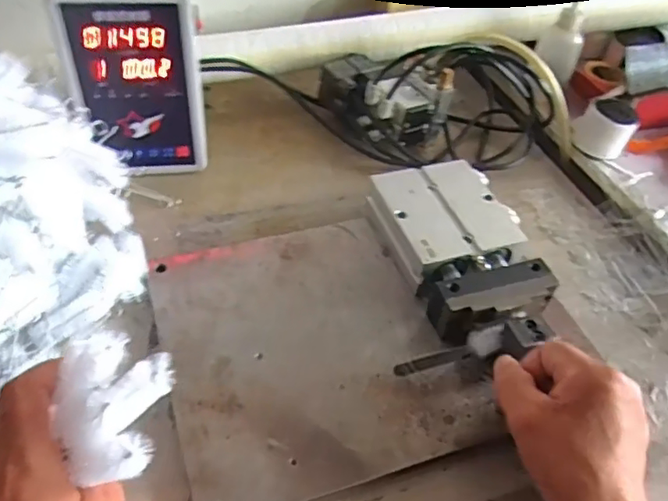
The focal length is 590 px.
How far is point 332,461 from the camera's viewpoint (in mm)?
380

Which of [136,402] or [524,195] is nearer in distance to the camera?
[136,402]

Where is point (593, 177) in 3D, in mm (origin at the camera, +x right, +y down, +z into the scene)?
(265, -75, 604)

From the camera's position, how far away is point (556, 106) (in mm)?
582

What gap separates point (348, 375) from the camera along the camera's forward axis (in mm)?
425

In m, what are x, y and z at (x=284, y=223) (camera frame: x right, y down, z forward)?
(-0.046, -0.025, 0.548)

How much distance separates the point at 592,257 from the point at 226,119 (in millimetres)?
402

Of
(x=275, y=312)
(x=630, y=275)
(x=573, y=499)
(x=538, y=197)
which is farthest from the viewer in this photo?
(x=538, y=197)

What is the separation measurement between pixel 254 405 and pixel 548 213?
357 millimetres

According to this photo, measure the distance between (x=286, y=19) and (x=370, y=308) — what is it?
438 millimetres

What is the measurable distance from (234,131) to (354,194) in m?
0.157

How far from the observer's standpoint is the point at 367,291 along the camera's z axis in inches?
18.92

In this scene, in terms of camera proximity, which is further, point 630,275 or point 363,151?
point 363,151

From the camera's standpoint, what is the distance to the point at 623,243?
55.7cm

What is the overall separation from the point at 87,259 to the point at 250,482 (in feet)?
0.703

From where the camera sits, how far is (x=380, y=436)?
39.4cm

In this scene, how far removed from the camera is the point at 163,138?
21.72 inches

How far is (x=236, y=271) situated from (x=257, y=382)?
10.9 cm

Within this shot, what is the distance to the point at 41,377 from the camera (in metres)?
0.301

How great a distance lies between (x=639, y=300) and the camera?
51.0 centimetres

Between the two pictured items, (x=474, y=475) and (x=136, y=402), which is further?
(x=474, y=475)

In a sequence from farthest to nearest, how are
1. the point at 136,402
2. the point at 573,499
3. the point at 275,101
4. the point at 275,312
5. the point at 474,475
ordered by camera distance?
the point at 275,101 → the point at 275,312 → the point at 474,475 → the point at 573,499 → the point at 136,402

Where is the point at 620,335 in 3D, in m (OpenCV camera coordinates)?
(0.232, 0.069, 0.480)
